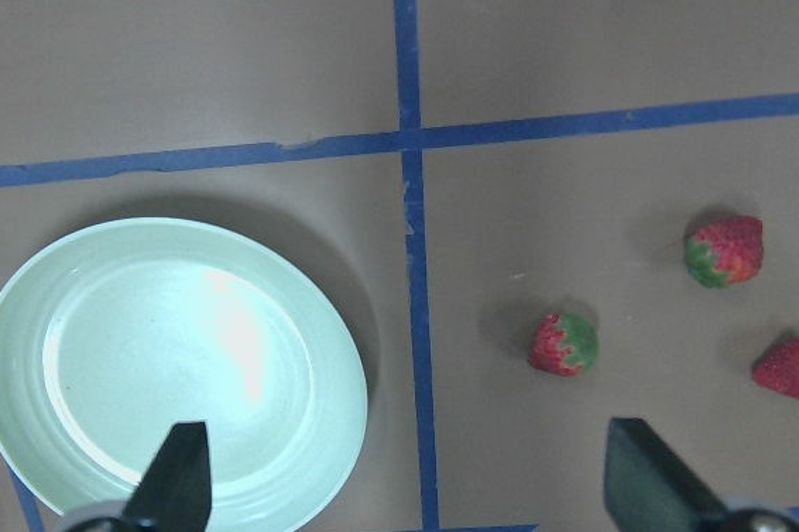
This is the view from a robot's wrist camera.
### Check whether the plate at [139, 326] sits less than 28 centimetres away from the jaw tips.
Yes

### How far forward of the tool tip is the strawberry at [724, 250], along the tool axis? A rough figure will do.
Close to 0.15 metres.

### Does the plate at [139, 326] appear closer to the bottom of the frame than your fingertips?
No.

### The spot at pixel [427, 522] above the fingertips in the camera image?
No.

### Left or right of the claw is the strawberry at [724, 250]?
Right, that's it.

